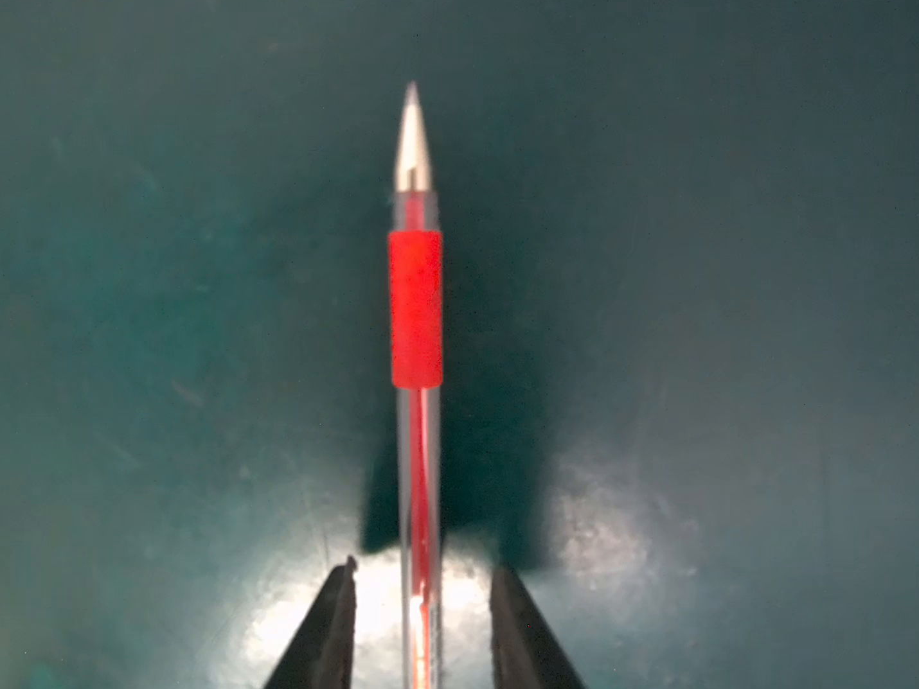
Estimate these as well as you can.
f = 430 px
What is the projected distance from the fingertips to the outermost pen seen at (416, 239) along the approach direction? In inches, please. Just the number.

1.0

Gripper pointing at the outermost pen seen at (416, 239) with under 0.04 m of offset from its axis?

No

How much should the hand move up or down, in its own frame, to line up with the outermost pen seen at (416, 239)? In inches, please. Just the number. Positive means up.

2.6

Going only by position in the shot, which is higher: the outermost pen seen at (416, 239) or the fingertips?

The outermost pen seen at (416, 239)

